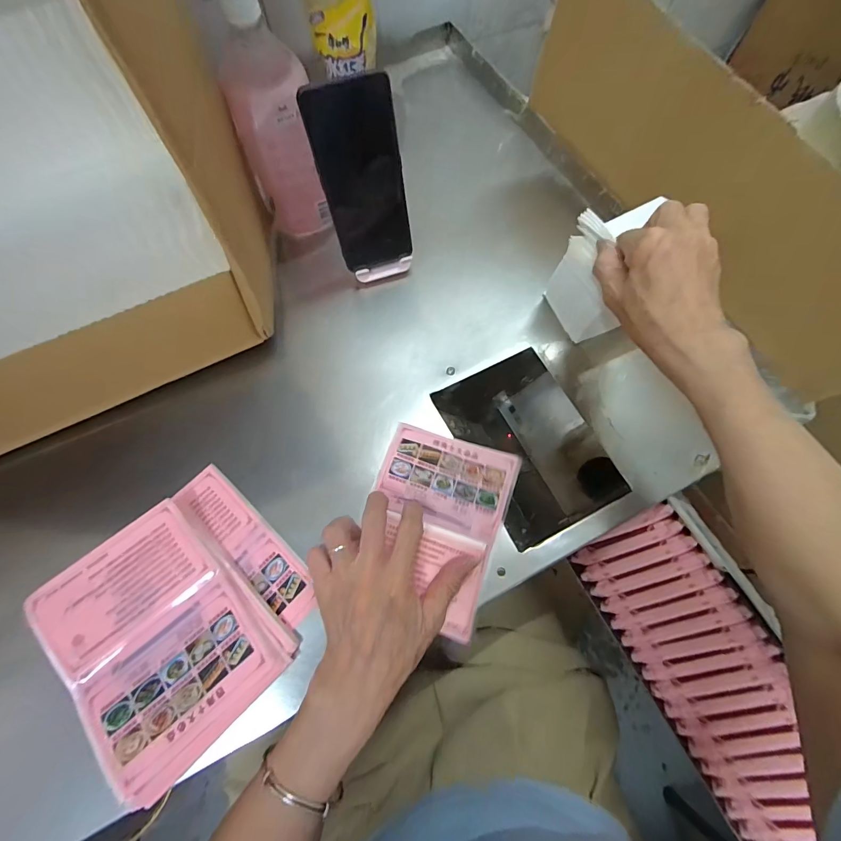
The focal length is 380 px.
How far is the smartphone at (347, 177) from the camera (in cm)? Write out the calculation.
Edges: (341, 79), (384, 278)
Actual size parallel to the image plane ≈ 19.4 cm
Apparent size = sqrt((384 - 341)^2 + (278 - 79)^2) = 204 px
Depth = focal length * actual size / apparent size = 380 * 19.4 / 204 = 36.1 cm
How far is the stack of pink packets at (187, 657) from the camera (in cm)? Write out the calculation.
Edges: (78, 717), (299, 558)
Actual size parallel to the image plane ≈ 22.0 cm
Apparent size = sqrt((299 - 78)^2 + (717 - 558)^2) = 272 px
Depth = focal length * actual size / apparent size = 380 * 22.0 / 272 = 30.7 cm
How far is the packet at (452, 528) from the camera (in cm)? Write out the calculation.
Edges: (498, 450), (444, 637)
Actual size parallel to the image plane ≈ 17.4 cm
Apparent size = sqrt((498 - 444)^2 + (637 - 450)^2) = 195 px
Depth = focal length * actual size / apparent size = 380 * 17.4 / 195 = 33.9 cm
